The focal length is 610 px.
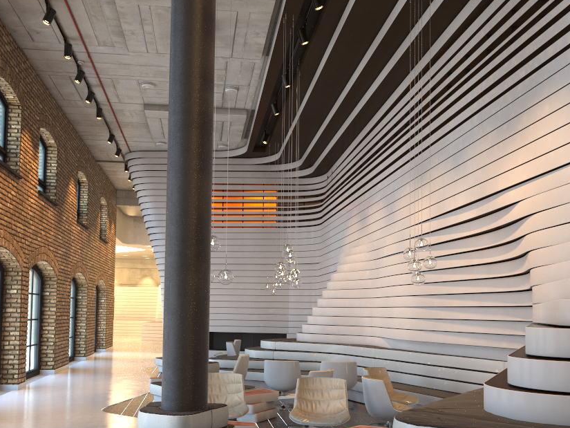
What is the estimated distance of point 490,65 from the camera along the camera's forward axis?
288 inches

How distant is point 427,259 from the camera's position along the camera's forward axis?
25.2 ft

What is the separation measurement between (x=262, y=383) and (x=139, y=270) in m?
27.8

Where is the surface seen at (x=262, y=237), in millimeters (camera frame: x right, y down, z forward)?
(-638, 682, 17553)

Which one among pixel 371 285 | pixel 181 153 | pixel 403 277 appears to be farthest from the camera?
pixel 371 285

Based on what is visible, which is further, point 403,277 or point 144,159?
point 144,159

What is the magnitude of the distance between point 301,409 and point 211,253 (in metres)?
11.3

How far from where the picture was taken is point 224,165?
17890 millimetres

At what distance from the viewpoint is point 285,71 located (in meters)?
12.0

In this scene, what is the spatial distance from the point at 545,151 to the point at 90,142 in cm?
1373

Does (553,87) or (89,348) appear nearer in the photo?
(553,87)

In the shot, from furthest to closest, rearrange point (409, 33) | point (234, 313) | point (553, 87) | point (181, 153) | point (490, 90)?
point (234, 313), point (409, 33), point (490, 90), point (553, 87), point (181, 153)

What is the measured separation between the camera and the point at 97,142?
17.1 m

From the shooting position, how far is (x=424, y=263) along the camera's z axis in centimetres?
770

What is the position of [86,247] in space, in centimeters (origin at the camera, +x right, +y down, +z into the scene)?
(-577, 96, 1749)

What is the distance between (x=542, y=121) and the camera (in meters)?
6.12

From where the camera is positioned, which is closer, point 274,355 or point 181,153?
point 181,153

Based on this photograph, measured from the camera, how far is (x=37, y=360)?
13347 mm

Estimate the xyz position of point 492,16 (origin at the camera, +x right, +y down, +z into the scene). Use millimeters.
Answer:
(2468, -2321, 7625)

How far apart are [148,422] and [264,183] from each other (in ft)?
44.7

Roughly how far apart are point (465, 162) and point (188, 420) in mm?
4978

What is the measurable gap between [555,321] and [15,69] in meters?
9.88

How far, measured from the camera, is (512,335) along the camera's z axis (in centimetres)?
782
